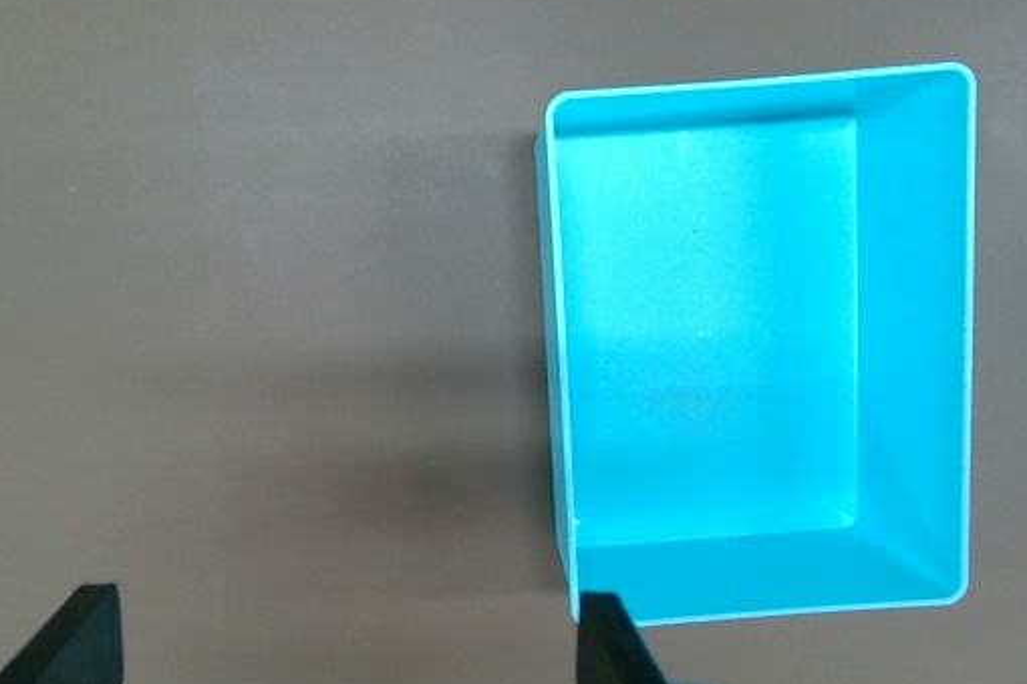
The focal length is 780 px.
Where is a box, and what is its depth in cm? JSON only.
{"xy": [554, 345], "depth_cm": 49.9}
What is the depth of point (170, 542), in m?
0.57
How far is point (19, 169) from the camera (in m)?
0.54
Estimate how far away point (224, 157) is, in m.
0.54
